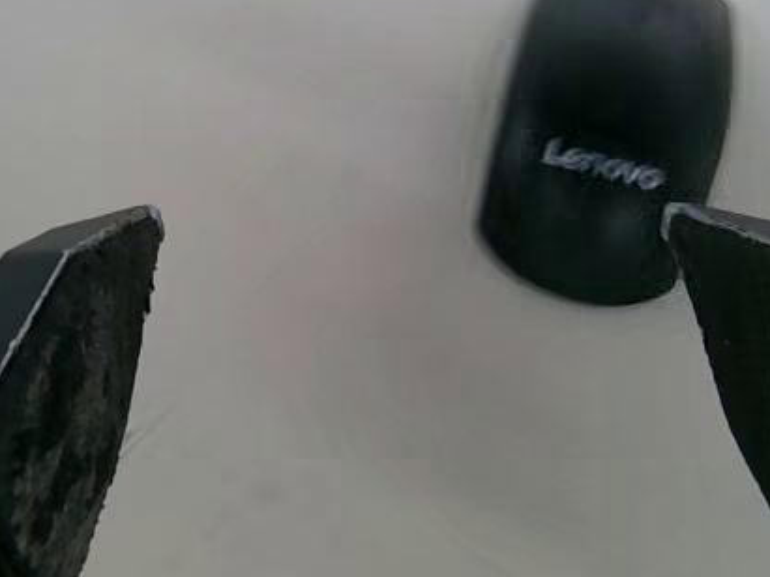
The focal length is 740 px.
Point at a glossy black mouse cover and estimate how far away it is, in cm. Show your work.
Position in the image: (613, 122)
Endpoints: (504, 105), (718, 158)
Apparent span = sqrt((718 - 504)**2 + (158 - 105)**2) = 220 px
Physical span ~ 5.2 cm
Depth = focal length * physical span / apparent span = 740 * 5.2 / 220 = 17.5 cm
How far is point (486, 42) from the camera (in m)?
0.22
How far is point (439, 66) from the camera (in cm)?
21.2
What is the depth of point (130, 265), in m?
0.09
